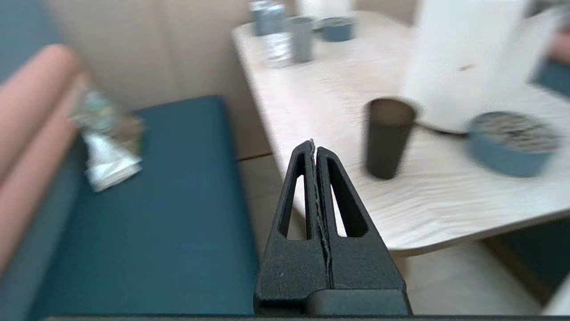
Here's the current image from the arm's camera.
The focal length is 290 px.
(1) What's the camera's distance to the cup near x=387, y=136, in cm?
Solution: It's 41.4 centimetres away.
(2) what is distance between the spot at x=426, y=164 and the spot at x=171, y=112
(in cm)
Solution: It comes to 124.5 centimetres.
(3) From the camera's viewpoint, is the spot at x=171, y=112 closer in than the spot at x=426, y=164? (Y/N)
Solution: N.
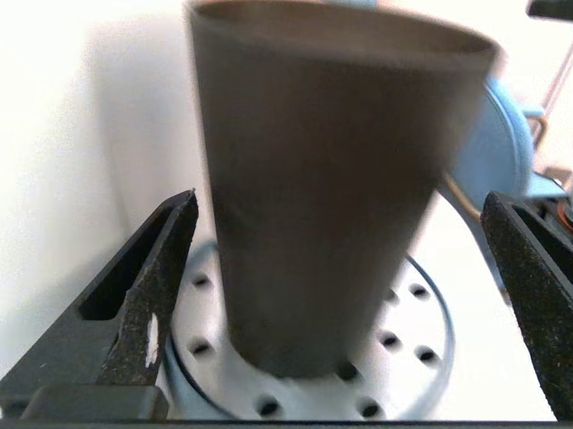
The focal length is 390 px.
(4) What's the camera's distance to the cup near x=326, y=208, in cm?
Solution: It's 10.0 centimetres away.
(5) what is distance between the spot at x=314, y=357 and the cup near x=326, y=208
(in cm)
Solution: It comes to 7.1 centimetres.
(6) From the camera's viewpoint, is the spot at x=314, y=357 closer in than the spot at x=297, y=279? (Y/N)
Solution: N.
